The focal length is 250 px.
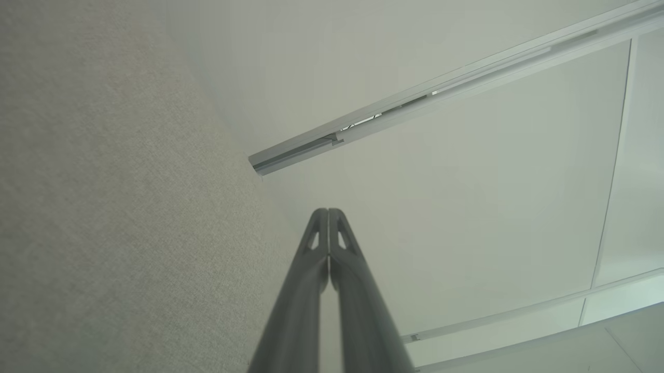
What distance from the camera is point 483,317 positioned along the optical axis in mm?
1092

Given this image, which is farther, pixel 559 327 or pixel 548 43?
pixel 559 327

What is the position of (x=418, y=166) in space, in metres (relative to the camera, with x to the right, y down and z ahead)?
(0.251, -0.092, 0.733)

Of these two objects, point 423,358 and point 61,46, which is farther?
point 423,358

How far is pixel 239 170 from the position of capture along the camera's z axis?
0.358 metres

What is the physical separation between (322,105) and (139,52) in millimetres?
433

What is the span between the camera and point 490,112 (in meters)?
0.652

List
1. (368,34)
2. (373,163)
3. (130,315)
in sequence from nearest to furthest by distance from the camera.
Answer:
(130,315) < (368,34) < (373,163)

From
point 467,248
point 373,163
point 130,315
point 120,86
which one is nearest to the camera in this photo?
point 130,315

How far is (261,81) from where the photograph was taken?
1.959ft

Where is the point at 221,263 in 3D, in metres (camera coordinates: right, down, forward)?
(-0.105, 0.063, 0.245)

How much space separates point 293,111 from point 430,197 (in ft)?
1.562

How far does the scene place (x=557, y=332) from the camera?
115.1cm

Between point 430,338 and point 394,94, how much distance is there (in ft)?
3.609

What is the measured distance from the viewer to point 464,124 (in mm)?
671

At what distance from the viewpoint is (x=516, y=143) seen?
27.39 inches

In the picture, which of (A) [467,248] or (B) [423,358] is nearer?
(A) [467,248]

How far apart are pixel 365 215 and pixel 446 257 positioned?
35.9 centimetres

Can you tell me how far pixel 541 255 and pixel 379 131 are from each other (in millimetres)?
778

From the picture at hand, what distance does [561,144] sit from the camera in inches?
27.35

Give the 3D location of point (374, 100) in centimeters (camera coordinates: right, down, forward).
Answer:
(10.7, -24.2, 63.0)

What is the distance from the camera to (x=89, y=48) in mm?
187

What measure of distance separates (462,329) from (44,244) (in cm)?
136.0
